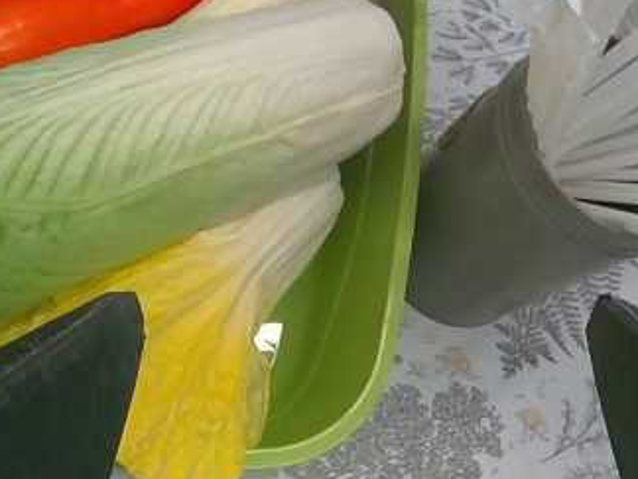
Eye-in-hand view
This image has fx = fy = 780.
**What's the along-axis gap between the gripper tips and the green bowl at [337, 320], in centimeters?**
12.9

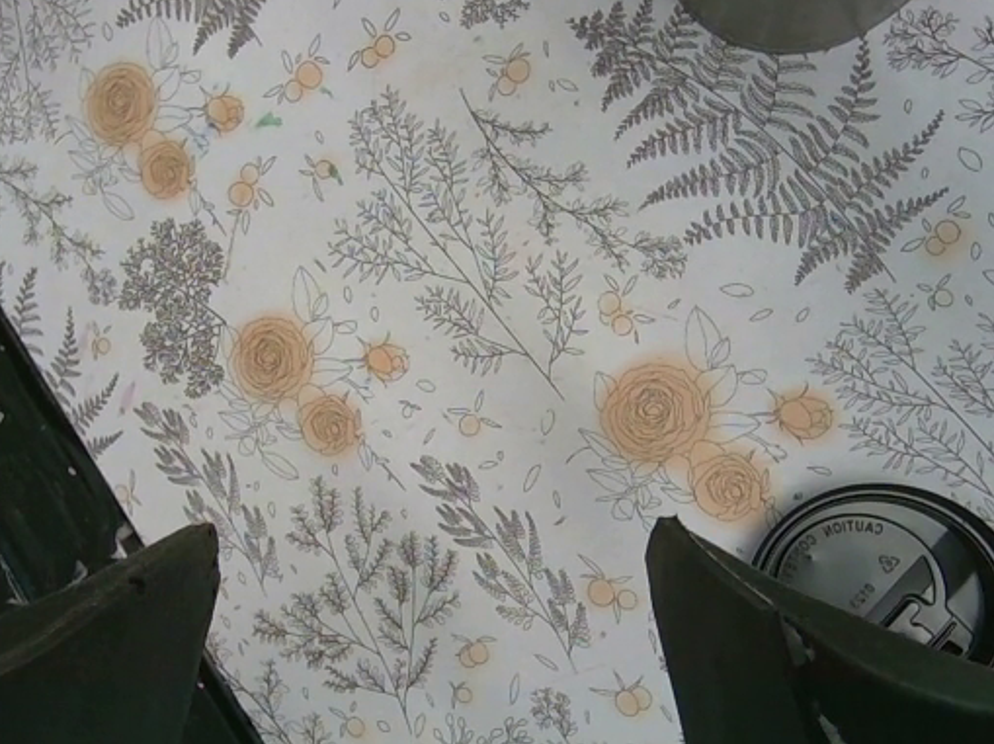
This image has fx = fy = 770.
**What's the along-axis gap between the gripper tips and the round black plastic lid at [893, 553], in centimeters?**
7.2

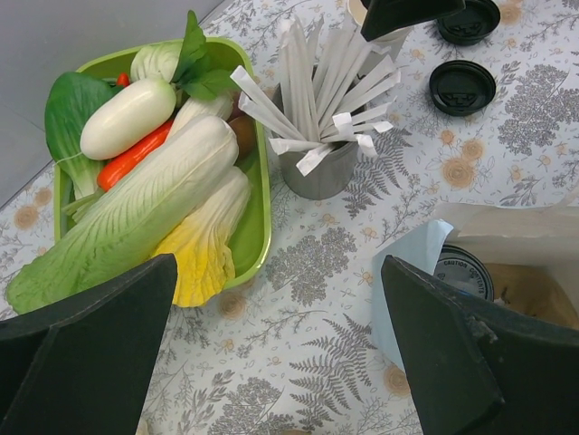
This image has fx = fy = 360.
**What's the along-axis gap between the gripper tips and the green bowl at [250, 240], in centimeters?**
21.7

